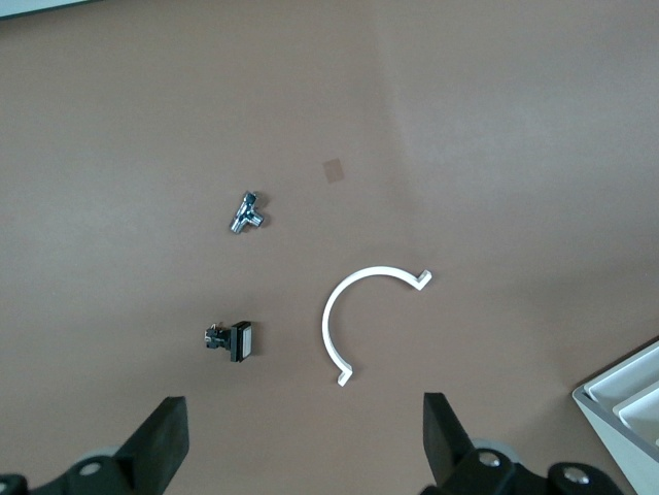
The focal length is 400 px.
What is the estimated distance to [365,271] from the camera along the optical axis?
1.820 ft

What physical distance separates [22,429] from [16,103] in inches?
18.81

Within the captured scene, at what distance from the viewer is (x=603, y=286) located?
1.809 ft

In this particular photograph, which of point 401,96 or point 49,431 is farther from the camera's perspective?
point 49,431

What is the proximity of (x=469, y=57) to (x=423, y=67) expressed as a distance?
0.062m

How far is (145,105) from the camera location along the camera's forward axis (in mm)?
553

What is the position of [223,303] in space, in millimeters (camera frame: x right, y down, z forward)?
(-156, 74, 571)

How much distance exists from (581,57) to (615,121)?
0.319 ft

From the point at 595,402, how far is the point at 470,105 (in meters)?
0.433

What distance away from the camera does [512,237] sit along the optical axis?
0.551 meters

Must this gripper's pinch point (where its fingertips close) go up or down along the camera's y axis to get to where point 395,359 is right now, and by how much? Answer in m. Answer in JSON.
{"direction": "down", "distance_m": 0.091}

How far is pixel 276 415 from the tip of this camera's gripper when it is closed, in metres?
0.458

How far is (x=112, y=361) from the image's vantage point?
58.4 cm

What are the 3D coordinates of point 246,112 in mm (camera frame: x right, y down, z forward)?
(-119, -192, 549)

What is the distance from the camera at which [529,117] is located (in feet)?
1.763

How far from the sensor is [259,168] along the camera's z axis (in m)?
0.554

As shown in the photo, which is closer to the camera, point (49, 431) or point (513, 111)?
point (513, 111)

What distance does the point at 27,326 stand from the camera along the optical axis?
58.4 cm

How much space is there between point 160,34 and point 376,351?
53.3 centimetres

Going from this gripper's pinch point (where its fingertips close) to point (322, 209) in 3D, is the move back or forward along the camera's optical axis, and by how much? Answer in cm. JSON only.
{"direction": "forward", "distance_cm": 39.2}

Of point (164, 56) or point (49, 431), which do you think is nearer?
point (164, 56)

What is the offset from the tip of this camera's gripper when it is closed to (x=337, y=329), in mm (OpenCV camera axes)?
(17, 48, 405)

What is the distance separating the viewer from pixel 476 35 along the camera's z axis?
53.1cm

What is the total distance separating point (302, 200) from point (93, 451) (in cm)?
49.0

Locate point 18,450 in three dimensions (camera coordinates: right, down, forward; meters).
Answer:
(-0.475, 0.298, 0.599)
